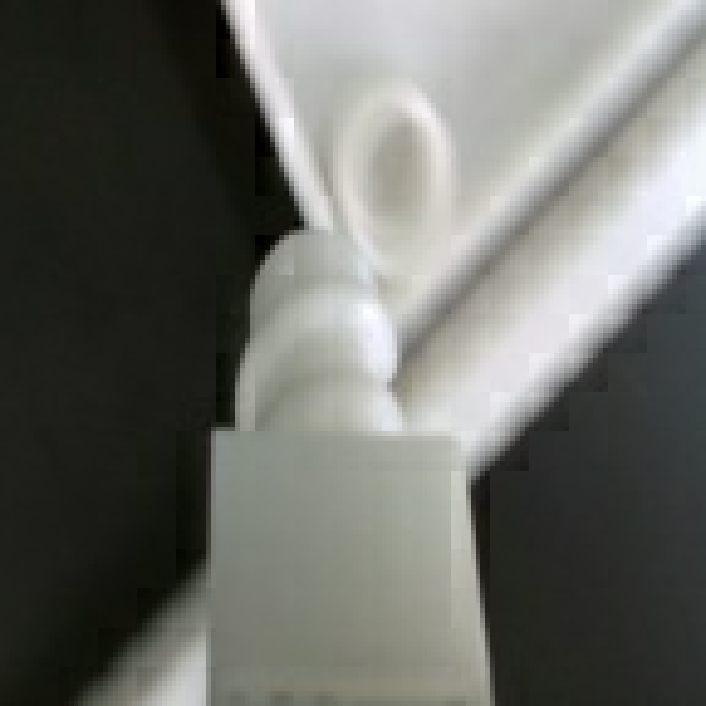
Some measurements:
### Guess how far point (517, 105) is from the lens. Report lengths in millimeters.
257mm.

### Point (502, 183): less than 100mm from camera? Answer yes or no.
No.

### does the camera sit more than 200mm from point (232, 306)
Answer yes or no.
Yes.

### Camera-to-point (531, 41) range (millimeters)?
255mm.

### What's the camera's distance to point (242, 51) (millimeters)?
245mm.

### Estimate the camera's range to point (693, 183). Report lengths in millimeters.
249mm.

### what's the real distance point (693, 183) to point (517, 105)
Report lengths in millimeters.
55mm.

